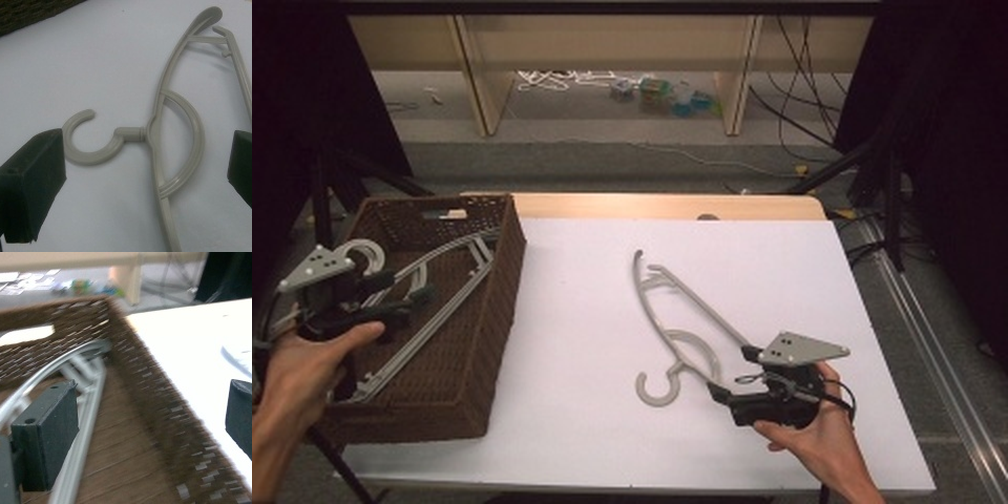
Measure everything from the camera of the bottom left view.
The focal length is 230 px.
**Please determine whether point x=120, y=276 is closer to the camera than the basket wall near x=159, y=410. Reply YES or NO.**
NO

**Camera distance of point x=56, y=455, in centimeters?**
7.7 cm

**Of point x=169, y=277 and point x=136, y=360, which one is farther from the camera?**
Point x=169, y=277

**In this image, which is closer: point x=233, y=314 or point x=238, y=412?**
Point x=238, y=412

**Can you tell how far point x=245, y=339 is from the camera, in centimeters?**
48.4 cm

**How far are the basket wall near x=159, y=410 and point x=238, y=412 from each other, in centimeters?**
16.4 cm

